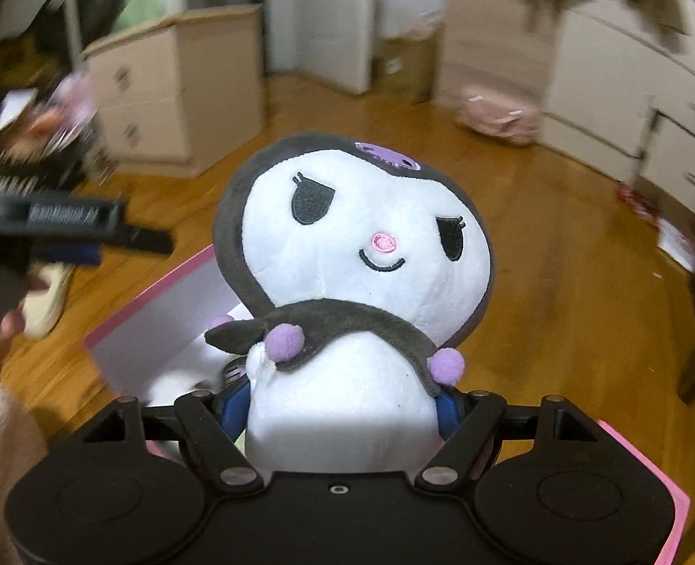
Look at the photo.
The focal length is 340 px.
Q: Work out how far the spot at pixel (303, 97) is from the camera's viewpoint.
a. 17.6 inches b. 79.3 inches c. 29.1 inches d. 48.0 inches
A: d
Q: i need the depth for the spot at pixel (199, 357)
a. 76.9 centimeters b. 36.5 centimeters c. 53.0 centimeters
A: b
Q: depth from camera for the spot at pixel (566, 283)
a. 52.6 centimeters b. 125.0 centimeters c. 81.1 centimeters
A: a
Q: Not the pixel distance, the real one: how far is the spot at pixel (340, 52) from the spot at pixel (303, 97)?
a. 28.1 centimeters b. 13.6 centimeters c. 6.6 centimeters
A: a
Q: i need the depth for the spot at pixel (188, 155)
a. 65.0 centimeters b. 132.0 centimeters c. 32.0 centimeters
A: a
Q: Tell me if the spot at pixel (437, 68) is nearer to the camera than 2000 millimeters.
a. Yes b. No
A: a
